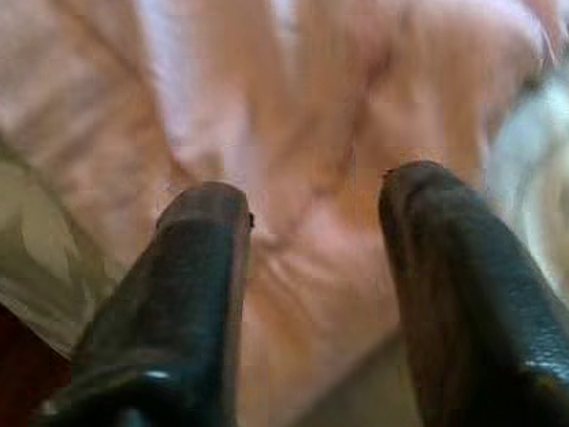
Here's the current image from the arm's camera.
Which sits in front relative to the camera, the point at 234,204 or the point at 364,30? The point at 234,204
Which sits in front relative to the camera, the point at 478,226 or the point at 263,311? The point at 478,226
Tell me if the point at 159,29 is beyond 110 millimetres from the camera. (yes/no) Yes
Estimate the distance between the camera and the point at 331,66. 170 millimetres
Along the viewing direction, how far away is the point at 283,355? 163 millimetres
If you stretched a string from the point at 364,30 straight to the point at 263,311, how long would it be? 90 millimetres
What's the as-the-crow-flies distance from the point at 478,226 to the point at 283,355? 104 millimetres
